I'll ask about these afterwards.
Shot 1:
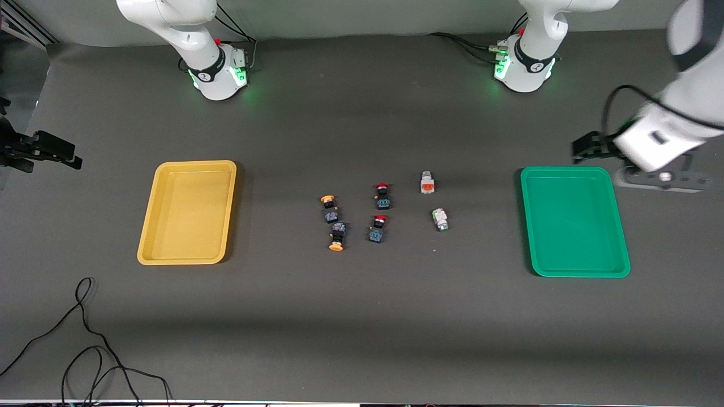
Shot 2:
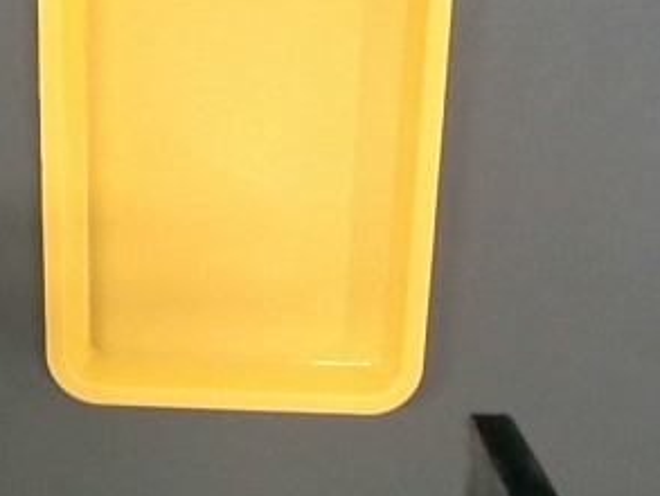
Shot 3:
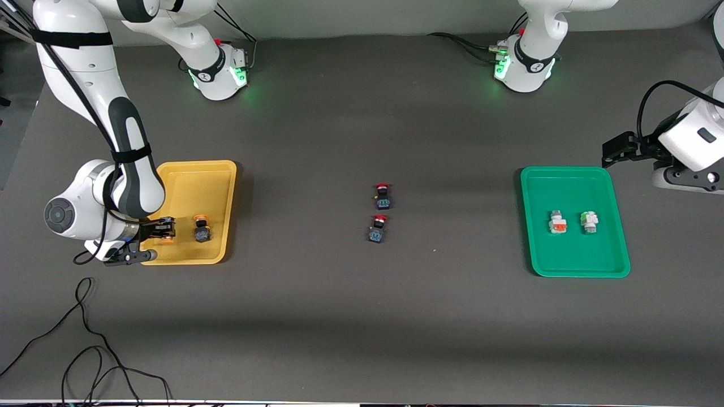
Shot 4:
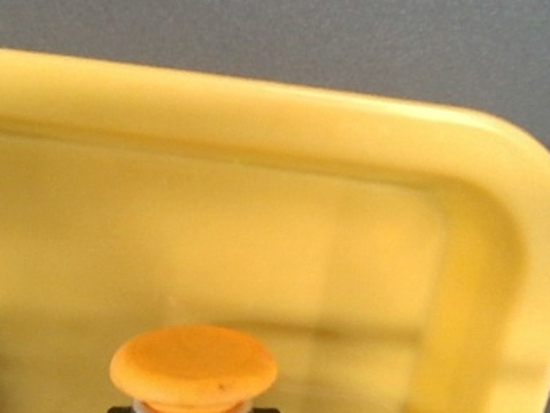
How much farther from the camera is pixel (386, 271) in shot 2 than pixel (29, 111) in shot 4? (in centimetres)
50.7 centimetres
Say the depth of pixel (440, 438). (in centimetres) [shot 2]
68.5 centimetres
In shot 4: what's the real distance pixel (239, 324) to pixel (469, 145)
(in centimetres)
7.9 centimetres
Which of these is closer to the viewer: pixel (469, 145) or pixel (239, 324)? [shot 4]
pixel (469, 145)
